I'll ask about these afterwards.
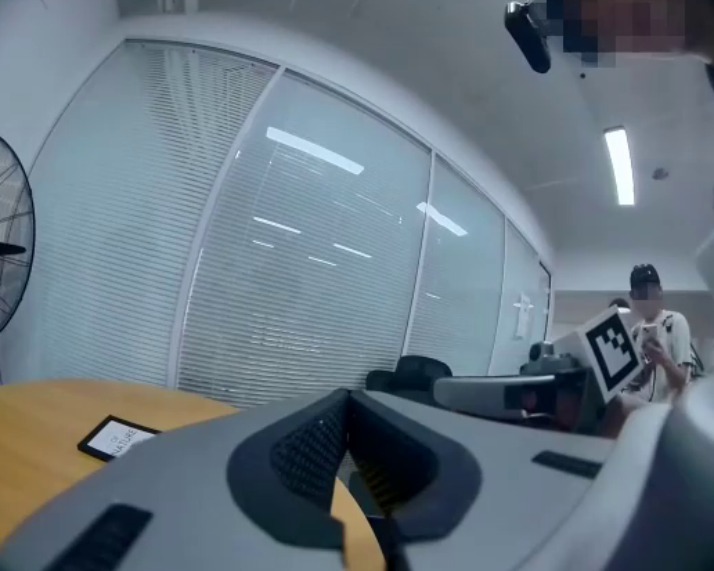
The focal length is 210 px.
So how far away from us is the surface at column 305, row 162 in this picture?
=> 34.9 in
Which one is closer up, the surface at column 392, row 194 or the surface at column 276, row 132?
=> the surface at column 276, row 132
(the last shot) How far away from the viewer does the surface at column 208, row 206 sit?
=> 26.8 in
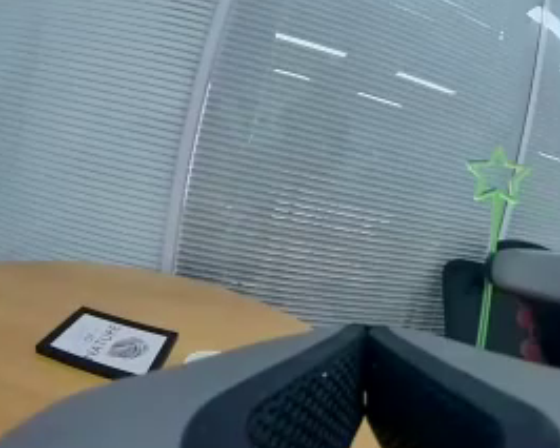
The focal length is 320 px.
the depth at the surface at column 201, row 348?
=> 23.9 in
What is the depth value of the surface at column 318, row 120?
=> 34.5 in
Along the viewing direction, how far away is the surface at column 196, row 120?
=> 33.9 in
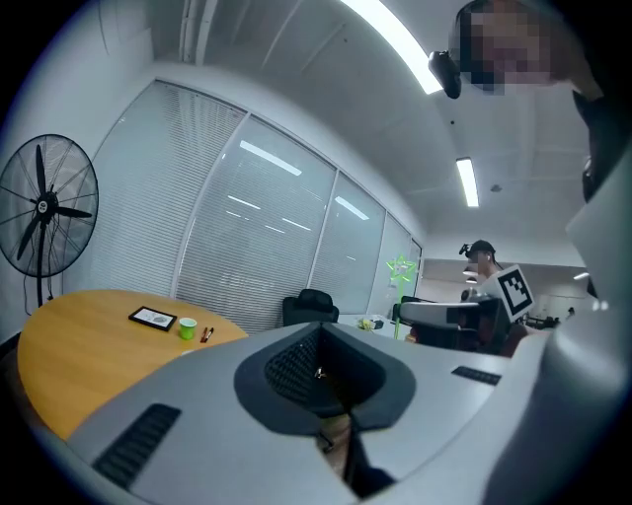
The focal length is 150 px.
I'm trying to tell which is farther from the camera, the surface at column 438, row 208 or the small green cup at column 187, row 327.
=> the surface at column 438, row 208
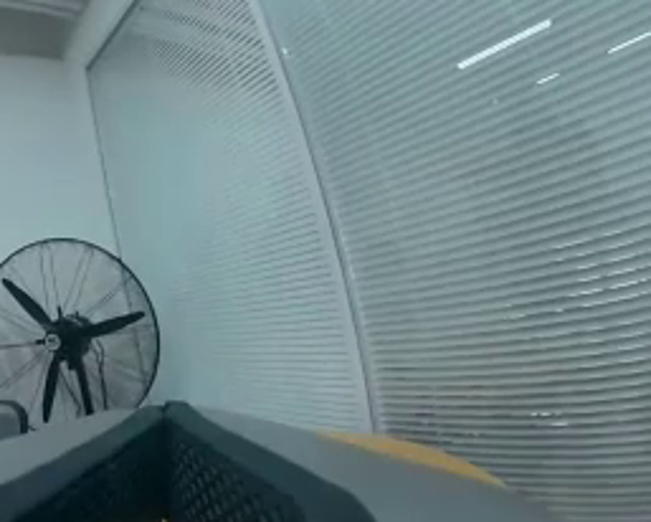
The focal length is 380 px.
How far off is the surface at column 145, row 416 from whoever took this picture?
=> 3.8 in
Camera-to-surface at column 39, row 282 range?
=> 45.0 in
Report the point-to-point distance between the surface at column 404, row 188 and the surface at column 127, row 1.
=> 53.1 in
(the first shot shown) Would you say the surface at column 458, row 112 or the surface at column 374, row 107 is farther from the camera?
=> the surface at column 458, row 112
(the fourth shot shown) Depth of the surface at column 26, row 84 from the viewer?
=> 56.0 in
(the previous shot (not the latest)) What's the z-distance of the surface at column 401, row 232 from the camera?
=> 98.4 in
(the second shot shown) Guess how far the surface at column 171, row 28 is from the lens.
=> 31.3 in
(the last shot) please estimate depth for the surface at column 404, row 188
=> 34.4 in
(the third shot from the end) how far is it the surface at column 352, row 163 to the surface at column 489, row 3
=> 30.0 in
